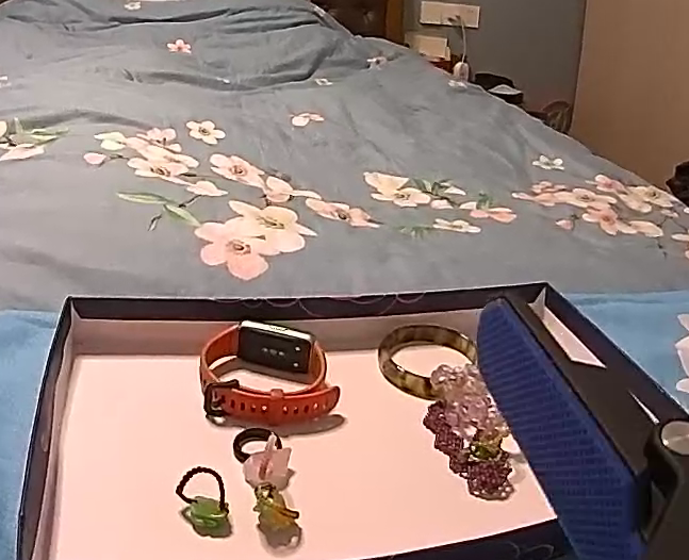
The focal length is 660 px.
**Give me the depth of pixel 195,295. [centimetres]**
54.0 cm

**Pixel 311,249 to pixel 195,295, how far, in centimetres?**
13.8 cm

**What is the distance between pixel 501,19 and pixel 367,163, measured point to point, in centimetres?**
173.7 cm

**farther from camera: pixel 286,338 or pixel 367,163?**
pixel 367,163

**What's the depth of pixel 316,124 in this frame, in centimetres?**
118.8 cm

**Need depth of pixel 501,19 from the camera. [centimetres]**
243.6 cm

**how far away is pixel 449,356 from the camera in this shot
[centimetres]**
39.1 cm

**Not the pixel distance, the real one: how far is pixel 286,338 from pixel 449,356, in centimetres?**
10.3 cm

